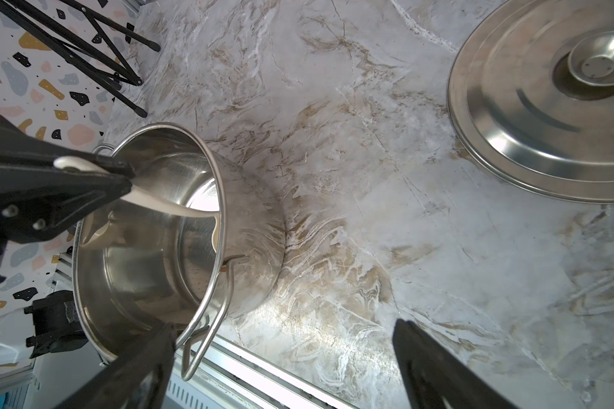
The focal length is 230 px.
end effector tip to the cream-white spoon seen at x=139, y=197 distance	155mm.
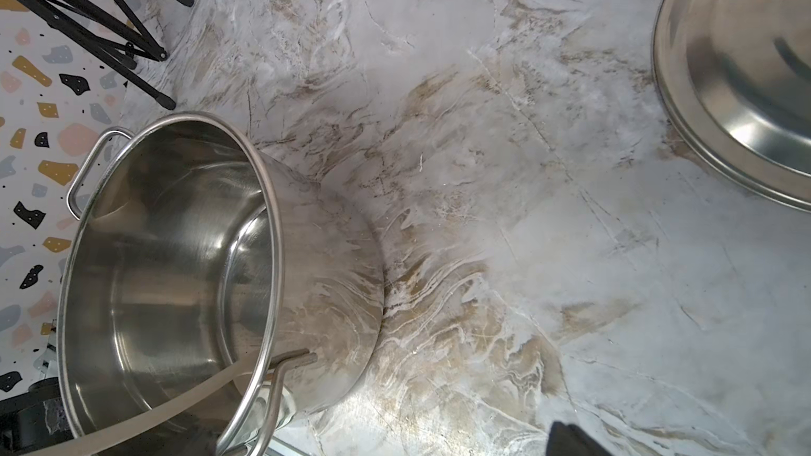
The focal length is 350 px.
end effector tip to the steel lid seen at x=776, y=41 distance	364mm.
